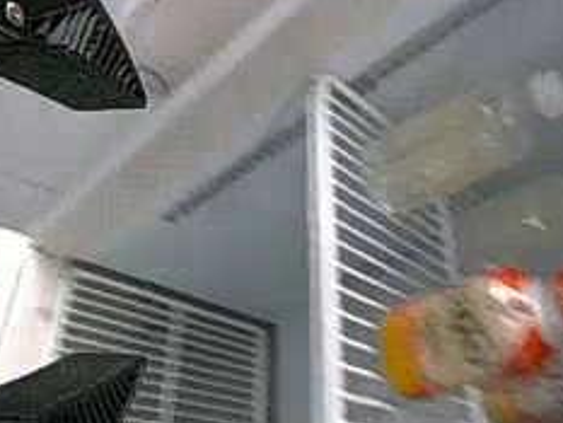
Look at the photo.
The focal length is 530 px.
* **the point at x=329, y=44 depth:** 16.5 inches
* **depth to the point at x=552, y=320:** 10.5 inches
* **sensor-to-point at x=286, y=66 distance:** 17.3 inches
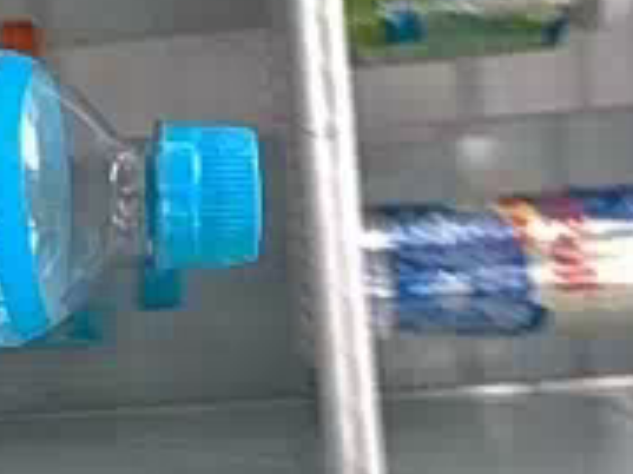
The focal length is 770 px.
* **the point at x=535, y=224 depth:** 11.1 inches
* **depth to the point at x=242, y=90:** 22.3 inches
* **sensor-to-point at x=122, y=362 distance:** 22.1 inches
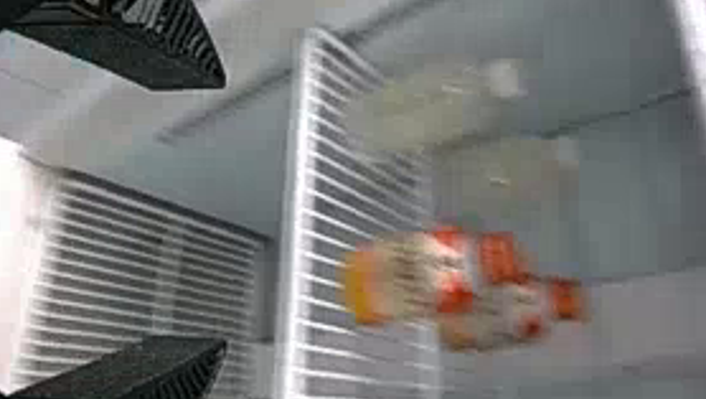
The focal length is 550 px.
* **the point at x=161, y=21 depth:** 5.9 inches
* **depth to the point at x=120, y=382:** 5.3 inches
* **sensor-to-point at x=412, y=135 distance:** 18.1 inches
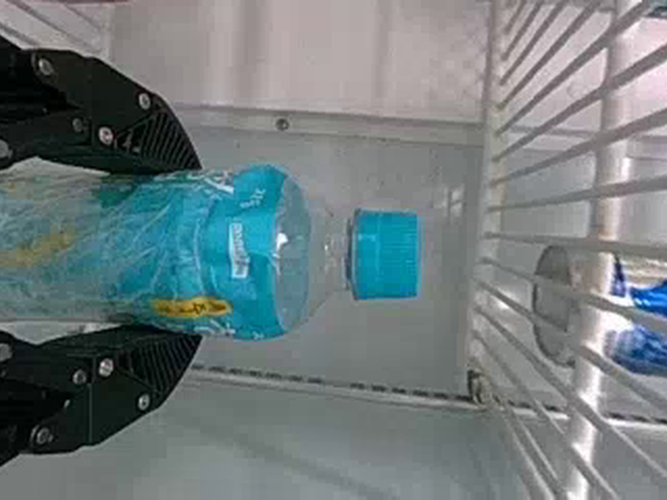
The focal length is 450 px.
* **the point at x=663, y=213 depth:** 12.3 inches
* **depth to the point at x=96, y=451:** 8.2 inches
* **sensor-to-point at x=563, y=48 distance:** 11.6 inches
